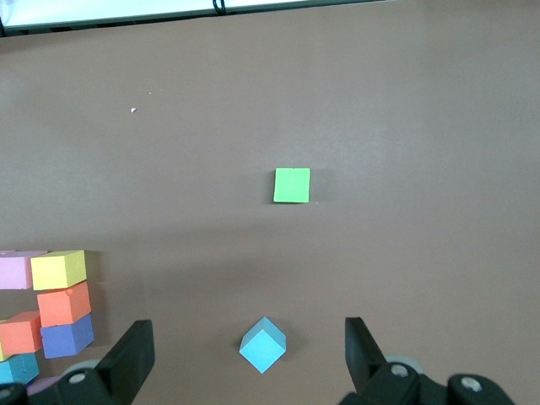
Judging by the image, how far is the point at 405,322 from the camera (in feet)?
2.05

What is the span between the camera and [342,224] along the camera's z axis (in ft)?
2.03

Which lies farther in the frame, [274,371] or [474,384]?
[274,371]

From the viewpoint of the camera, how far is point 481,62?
59.2 cm

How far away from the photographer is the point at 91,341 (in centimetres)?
64.0

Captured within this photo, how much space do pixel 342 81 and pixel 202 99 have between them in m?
0.26

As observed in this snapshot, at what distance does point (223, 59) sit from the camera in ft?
2.00

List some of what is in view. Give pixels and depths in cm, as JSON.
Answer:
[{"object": "small matte green cube", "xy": [291, 185], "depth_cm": 56.1}, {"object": "loose light blue cube", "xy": [262, 344], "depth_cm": 58.1}]

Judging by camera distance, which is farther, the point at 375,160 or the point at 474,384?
the point at 375,160

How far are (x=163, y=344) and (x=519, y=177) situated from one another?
753mm

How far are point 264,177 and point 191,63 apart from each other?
0.839 feet

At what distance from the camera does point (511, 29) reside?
0.59 meters

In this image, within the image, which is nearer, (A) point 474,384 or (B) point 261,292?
(A) point 474,384

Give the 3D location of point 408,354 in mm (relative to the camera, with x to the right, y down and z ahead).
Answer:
(265, 293, 628)

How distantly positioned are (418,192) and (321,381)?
1.352ft

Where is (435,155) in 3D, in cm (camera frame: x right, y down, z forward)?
(30.5, -9.0, 60.5)

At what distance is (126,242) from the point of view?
0.64 meters

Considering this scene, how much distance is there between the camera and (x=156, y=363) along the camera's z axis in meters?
0.65
